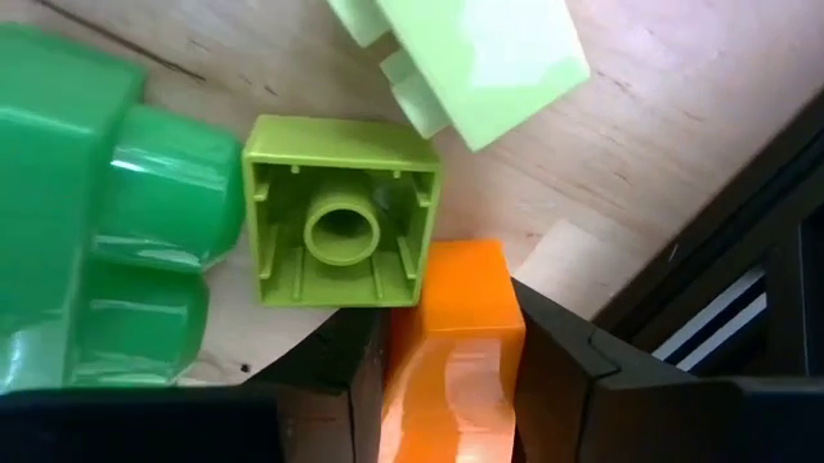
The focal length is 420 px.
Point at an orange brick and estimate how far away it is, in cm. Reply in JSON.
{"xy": [449, 327], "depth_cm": 8.1}
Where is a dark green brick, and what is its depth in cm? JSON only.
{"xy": [89, 245], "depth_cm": 6.8}
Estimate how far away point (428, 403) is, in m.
0.090
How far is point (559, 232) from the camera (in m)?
0.112
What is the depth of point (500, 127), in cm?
6.1
